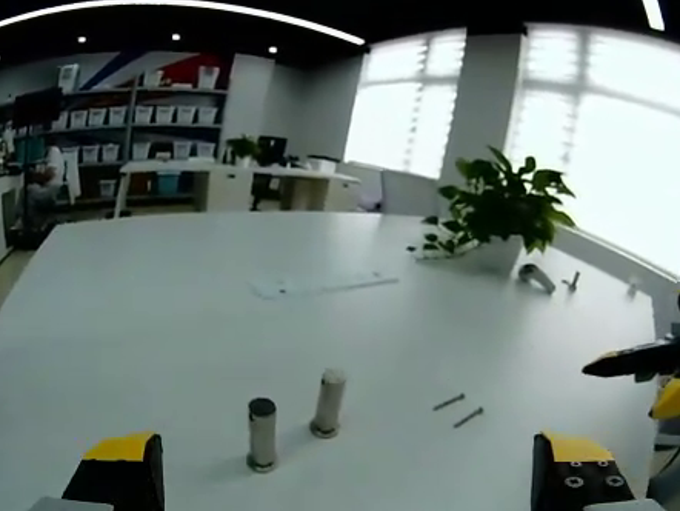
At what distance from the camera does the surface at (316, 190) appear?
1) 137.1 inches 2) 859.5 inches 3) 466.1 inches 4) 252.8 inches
1) 137.1 inches
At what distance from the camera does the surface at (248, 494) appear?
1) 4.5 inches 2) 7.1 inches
2) 7.1 inches
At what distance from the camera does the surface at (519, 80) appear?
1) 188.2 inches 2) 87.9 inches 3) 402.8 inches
2) 87.9 inches
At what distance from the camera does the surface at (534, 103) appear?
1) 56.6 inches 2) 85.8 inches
2) 85.8 inches
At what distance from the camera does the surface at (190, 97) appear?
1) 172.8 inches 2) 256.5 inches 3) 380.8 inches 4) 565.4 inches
1) 172.8 inches
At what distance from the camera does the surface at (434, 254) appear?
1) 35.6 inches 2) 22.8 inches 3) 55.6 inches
1) 35.6 inches
